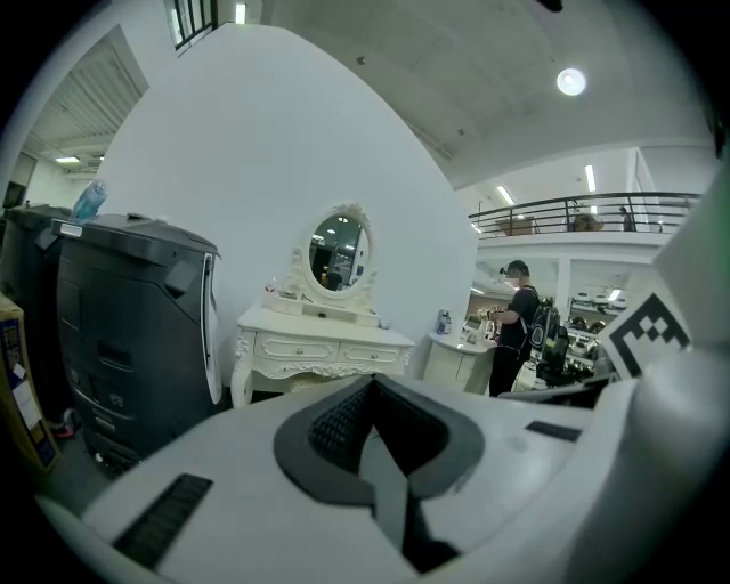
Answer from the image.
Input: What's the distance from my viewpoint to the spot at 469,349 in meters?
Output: 1.25 m
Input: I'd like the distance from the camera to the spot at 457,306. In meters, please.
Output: 1.93 m
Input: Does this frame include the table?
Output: yes
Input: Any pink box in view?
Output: no
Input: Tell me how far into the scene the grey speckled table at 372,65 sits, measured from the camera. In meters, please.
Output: grey speckled table not found
